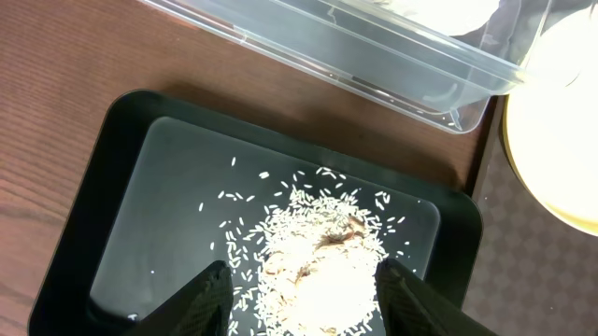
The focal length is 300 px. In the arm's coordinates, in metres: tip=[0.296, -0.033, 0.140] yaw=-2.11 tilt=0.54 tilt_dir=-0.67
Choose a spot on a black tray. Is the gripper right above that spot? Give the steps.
Black tray: pixel (161, 171)
Going straight down, the gripper lands at: (285, 226)
Error right in the image ≈ -0.099 m
Error up in the image ≈ 0.042 m
Image right, in the arm's axes = (cos(yaw), sin(yaw)) = (cos(-2.11), sin(-2.11)) = (-0.513, -0.858)
Image up, in the arm's axes = (-sin(yaw), cos(yaw)) = (0.858, -0.513)
Move = error right · image right + error up · image up = -0.099 · (-0.513, -0.858) + 0.042 · (0.858, -0.513) = (0.087, 0.063) m
Goal = tip + move = (0.296, -0.033) + (0.087, 0.063) = (0.383, 0.030) m
Length of the move = √(0.087² + 0.063²) = 0.107 m
Lined up (within 0.02 m)? 0.107 ≥ 0.02, so no
